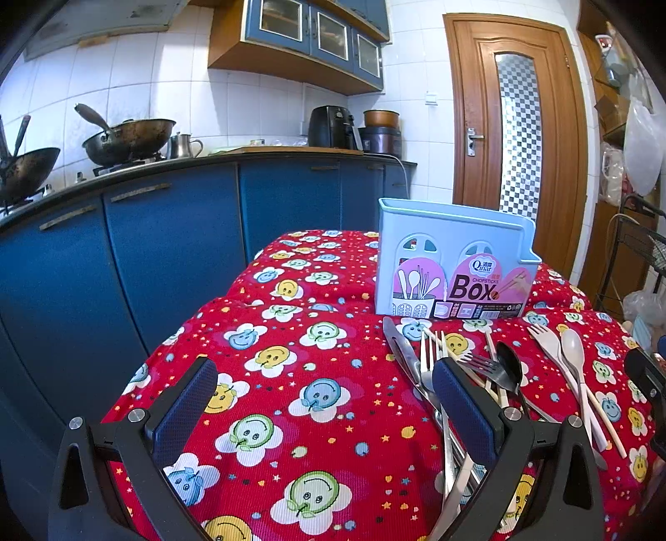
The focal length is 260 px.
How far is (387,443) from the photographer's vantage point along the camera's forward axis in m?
0.129

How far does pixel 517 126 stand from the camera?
95.5 cm

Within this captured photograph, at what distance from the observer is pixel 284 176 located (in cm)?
76.7

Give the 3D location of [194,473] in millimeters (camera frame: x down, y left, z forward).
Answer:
(108, 77, 103)

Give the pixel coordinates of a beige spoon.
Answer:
(574, 345)

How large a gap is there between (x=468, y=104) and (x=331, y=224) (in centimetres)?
117.3

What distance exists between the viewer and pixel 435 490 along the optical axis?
9.6cm

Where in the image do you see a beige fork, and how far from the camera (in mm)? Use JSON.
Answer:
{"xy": [545, 337], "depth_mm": 185}

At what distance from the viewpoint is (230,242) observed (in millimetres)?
695

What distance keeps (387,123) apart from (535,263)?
1.445 m

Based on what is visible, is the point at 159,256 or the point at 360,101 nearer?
the point at 159,256

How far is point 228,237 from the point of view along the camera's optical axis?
68.3 centimetres

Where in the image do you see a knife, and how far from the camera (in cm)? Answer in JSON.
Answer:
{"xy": [399, 349], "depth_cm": 20.2}

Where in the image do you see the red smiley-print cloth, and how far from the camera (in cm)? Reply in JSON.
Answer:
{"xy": [291, 374], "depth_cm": 18.5}

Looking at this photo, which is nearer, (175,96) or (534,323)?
(534,323)

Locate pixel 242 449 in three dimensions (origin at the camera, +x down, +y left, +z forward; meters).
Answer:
(0.098, 0.050, 0.125)

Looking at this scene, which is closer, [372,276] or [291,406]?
[291,406]

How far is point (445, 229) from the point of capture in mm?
208

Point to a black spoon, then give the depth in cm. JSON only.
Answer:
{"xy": [510, 366], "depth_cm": 15.8}

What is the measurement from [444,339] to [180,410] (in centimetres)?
20.6

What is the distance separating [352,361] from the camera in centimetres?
19.5

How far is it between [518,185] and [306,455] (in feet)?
5.351
